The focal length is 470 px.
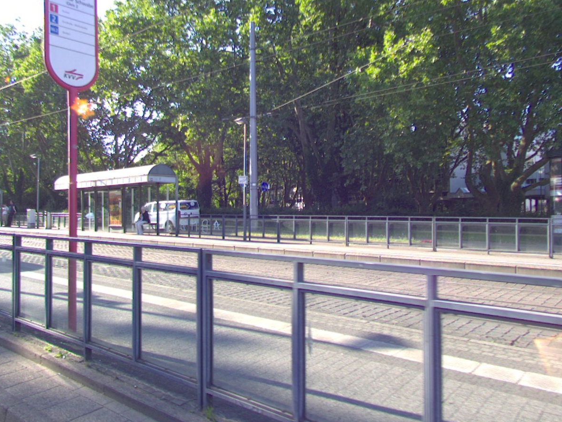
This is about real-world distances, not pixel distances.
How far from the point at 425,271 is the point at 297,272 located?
291 centimetres

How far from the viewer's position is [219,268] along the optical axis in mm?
12209

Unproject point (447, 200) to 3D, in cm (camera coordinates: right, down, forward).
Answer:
(2685, -167, 7826)

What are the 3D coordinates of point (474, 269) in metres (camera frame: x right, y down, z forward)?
(4.12, 1.21, 10.41)

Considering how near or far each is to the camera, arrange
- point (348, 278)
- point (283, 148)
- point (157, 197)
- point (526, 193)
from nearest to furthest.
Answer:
point (348, 278) < point (157, 197) < point (526, 193) < point (283, 148)

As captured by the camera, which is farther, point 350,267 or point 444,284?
point 350,267

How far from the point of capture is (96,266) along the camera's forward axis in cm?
1251

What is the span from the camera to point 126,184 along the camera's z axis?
20362mm

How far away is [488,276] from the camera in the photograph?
1024cm

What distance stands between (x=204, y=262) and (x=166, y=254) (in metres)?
2.86

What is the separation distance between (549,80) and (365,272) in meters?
16.7

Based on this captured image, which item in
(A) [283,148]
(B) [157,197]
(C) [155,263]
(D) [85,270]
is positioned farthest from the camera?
(A) [283,148]

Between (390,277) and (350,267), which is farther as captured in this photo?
(350,267)

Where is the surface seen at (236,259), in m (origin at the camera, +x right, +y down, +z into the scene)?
(-1.38, 1.44, 14.32)

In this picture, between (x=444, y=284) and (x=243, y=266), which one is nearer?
(x=444, y=284)

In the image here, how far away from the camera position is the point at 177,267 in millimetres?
12188

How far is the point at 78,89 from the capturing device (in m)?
4.41

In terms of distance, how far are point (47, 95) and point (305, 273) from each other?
35.3 meters

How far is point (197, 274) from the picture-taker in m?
11.3

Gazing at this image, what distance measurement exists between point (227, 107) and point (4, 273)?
75.4ft

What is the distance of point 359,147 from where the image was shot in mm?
27173

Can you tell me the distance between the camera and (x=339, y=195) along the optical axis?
4352 cm

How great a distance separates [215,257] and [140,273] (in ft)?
13.7
